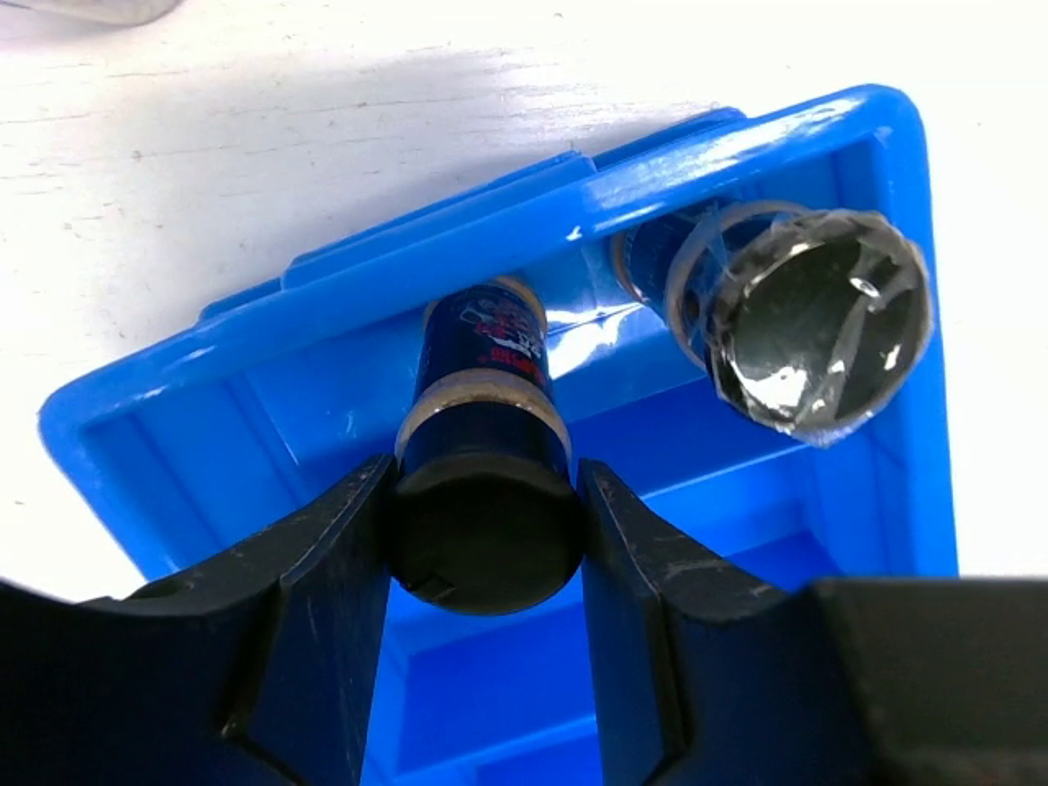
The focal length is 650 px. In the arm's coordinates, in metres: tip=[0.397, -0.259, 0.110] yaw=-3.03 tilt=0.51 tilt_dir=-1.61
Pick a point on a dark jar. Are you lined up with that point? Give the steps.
Dark jar: pixel (487, 336)
Where the gripper would land: (488, 471)
Error right in the picture: about 0.001 m
Error up in the picture: about 0.026 m
Picture right, in the arm's axes = (cos(yaw), sin(yaw)) = (cos(-3.03), sin(-3.03)) = (-0.994, -0.111)
Picture up, in the arm's axes = (-sin(yaw), cos(yaw)) = (0.111, -0.994)
Move = error right * picture right + error up * picture up = 0.001 * (-0.994, -0.111) + 0.026 * (0.111, -0.994) = (0.002, -0.026) m
New position = tip + move = (0.397, -0.259) + (0.002, -0.026) = (0.399, -0.285) m
Length of the move = sqrt(0.002^2 + (-0.026)^2) = 0.026 m
Lined up (within 0.02 m)? 0.026 >= 0.02, so no
